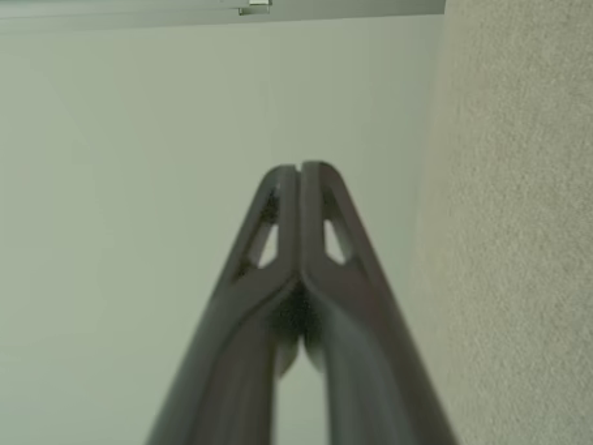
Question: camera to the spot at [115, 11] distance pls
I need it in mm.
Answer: Approx. 608 millimeters.

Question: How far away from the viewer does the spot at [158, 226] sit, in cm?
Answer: Approx. 77.7 centimeters.

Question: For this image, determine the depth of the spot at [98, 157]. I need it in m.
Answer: Approx. 0.709 meters.

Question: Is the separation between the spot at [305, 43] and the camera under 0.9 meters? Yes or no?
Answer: Yes.

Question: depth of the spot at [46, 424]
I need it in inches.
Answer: Approx. 38.5 inches.

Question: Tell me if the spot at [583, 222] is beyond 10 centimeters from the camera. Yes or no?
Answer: Yes.

